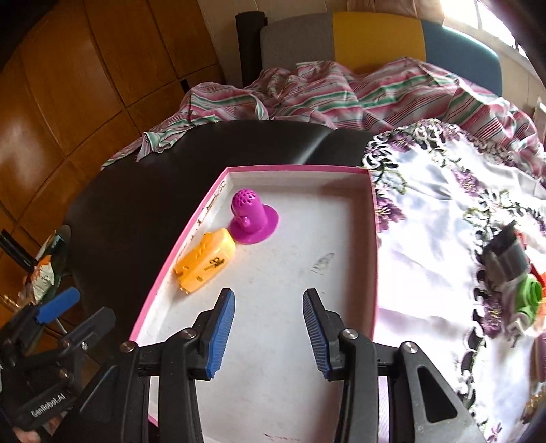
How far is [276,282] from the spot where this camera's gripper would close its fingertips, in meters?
0.060

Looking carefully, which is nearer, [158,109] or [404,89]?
[404,89]

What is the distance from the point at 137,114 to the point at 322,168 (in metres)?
1.086

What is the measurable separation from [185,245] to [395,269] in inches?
8.58

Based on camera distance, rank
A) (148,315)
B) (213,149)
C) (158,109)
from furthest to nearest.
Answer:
(158,109)
(213,149)
(148,315)

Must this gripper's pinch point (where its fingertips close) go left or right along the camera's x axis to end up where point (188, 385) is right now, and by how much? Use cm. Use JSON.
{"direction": "left", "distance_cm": 2.7}

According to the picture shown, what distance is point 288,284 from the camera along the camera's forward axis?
0.185 metres

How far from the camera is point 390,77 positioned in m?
0.406

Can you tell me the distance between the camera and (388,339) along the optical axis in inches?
5.36

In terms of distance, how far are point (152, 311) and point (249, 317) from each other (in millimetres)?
97

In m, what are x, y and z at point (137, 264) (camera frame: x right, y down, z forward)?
(-0.188, 0.038, 0.257)

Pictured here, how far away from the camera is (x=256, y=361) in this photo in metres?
0.148

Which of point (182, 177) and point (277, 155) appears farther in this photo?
point (182, 177)

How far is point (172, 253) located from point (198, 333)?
0.140m

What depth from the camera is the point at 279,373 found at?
138 mm

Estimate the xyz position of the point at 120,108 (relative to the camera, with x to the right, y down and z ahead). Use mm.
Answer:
(-732, -645, 697)

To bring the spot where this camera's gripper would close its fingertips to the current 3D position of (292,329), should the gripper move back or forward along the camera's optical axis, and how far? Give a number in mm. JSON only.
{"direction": "forward", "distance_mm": 30}

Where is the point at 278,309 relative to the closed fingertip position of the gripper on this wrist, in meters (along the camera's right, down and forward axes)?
(0.008, 0.025, 0.043)

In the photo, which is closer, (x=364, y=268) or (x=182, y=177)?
(x=364, y=268)

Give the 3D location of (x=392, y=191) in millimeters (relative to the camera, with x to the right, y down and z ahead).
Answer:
(160, -61, 230)

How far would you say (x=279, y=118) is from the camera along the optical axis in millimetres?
514

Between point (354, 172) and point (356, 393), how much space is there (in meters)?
0.225

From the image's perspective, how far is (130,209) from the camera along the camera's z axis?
358 mm

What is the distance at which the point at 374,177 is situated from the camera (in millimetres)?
249

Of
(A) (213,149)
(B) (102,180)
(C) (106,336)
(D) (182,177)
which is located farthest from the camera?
(B) (102,180)

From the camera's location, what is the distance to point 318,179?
9.52 inches

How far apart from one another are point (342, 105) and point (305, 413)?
61.3 cm
